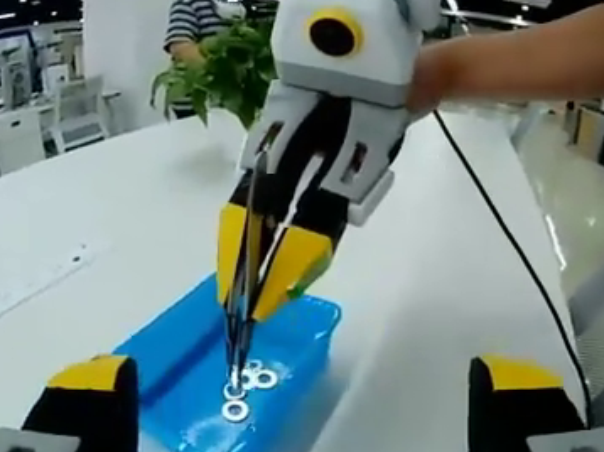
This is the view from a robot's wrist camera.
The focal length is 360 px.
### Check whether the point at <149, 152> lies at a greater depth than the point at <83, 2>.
No

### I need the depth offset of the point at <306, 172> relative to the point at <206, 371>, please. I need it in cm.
Estimated -6.8cm.

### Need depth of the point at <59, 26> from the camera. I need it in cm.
Looks like 388.0cm.

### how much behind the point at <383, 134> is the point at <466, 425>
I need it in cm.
The point at <466, 425> is 4.6cm farther back.

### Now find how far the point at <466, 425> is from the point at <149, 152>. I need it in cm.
Roughly 90.3cm in a straight line.

